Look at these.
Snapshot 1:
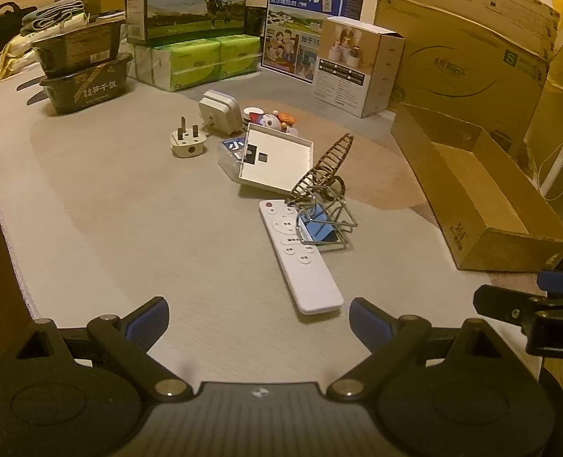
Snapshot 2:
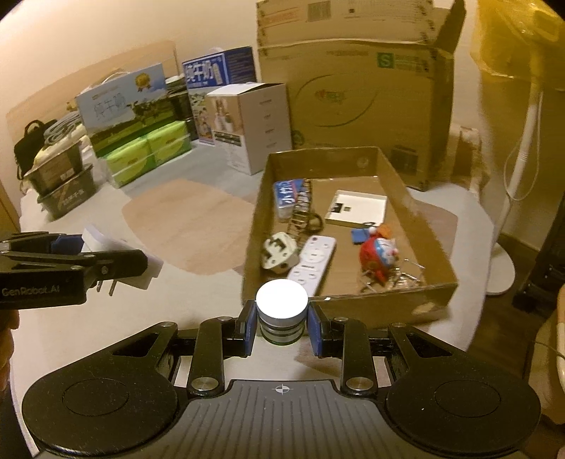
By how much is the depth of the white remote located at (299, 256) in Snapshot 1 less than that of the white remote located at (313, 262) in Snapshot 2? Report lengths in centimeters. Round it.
6 centimetres.
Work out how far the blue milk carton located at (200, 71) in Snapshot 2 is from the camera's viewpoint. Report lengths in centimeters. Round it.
About 58 centimetres.
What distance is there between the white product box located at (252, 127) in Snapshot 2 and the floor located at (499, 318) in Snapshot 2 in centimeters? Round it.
About 100 centimetres.
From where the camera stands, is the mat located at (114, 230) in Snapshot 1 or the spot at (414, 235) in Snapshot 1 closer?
The mat located at (114, 230) in Snapshot 1.
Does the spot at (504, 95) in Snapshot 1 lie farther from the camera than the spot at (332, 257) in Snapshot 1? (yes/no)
Yes.
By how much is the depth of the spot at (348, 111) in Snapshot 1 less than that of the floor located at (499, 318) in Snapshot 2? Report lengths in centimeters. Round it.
11 centimetres.
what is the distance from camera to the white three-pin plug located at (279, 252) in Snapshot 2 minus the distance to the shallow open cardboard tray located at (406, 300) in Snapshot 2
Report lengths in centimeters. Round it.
About 10 centimetres.
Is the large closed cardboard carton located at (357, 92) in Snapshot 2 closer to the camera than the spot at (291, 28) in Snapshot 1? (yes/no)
Yes.
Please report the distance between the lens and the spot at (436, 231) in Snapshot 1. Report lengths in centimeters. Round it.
About 35 centimetres.
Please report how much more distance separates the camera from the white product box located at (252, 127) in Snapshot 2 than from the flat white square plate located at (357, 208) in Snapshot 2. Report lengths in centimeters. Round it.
About 8 centimetres.
